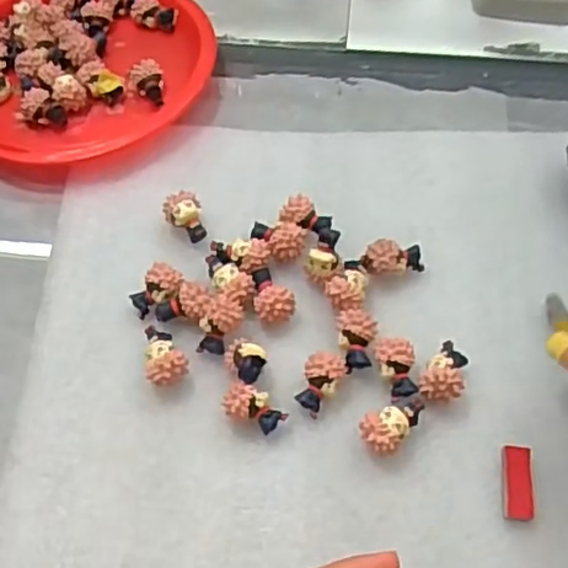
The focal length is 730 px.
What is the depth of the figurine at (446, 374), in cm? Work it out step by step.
Opposite edges: (445, 341), (445, 401)
Actual size ≈ 3.0 cm
Apparent size = 401 − 341 = 60 px
Depth = focal length × actual size ÷ apparent size = 730 × 3.0 ÷ 60 = 36.5 cm
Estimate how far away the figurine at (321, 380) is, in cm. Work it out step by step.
Opposite edges: (337, 353), (301, 406)
Actual size ≈ 3.1 cm
Apparent size = √((337 − 301)² + (406 − 353)²) = 64 px
Depth = focal length × actual size ÷ apparent size = 730 × 3.1 ÷ 64 = 35.4 cm
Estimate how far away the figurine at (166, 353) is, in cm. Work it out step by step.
Opposite edges: (154, 326), (155, 385)
Actual size ≈ 3.0 cm
Apparent size = √((155 − 154)² + (385 − 326)²) = 59 px
Depth = focal length × actual size ÷ apparent size = 730 × 3.0 ÷ 59 = 37.1 cm
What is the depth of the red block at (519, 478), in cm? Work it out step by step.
Opposite edges: (516, 445), (520, 521)
Actual size ≈ 3.4 cm
Apparent size = √((520 − 516)² + (521 − 445)²) = 76 px
Depth = focal length × actual size ÷ apparent size = 730 × 3.4 ÷ 76 = 32.7 cm
